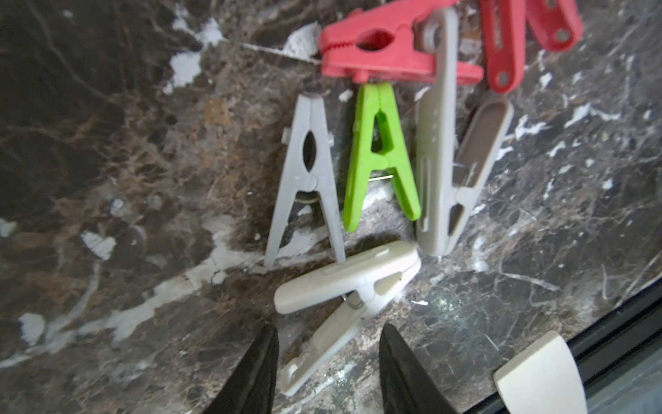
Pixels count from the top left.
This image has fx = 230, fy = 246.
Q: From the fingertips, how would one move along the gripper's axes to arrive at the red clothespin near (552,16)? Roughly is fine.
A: right 0.08 m, up 0.11 m, forward 0.04 m
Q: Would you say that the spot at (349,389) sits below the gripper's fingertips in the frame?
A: yes
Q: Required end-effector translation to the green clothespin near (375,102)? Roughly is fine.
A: right 0.02 m, up 0.08 m, forward 0.02 m
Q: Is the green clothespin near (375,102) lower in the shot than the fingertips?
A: no
